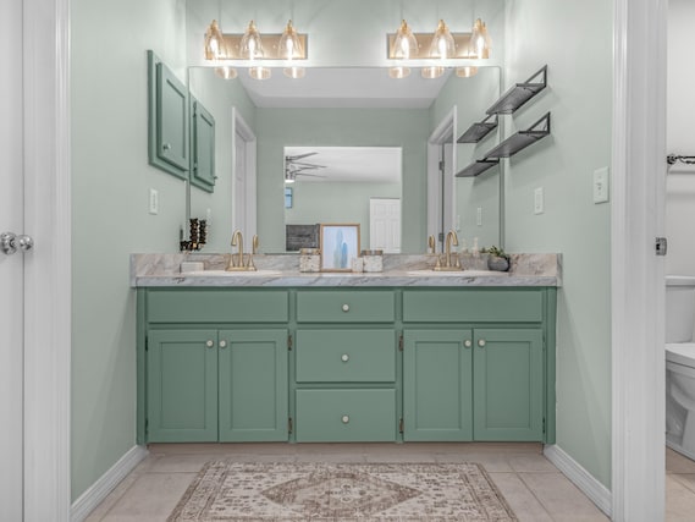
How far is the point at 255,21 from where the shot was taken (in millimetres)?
2565

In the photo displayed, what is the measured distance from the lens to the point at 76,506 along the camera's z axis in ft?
5.10

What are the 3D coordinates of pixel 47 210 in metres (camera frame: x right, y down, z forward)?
(-0.93, -0.16, 1.46)

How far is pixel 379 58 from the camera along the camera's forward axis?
2600mm

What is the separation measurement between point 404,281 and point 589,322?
71cm

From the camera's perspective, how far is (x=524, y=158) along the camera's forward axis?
2335mm

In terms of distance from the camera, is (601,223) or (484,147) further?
(484,147)

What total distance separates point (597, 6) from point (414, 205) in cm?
119

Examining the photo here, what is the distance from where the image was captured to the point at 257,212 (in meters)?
2.57

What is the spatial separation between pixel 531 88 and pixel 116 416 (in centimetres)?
225

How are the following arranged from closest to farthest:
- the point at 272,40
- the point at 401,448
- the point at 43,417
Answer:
the point at 43,417, the point at 401,448, the point at 272,40

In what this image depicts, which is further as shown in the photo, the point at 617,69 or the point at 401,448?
the point at 401,448

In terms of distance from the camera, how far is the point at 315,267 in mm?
2467

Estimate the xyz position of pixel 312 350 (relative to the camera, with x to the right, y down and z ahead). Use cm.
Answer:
(-15, 38, 200)

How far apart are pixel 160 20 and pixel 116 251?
3.83 feet

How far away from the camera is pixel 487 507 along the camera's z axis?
167 cm

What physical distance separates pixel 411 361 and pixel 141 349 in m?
1.14

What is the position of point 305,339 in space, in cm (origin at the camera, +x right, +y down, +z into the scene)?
(-18, 33, 200)

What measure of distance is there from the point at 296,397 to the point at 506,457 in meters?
0.97

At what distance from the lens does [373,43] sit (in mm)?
2602

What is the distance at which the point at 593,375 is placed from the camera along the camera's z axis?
5.78 ft

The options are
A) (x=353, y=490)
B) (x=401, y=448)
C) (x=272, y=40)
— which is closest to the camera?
(x=353, y=490)

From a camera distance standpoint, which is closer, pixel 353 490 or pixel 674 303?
pixel 353 490
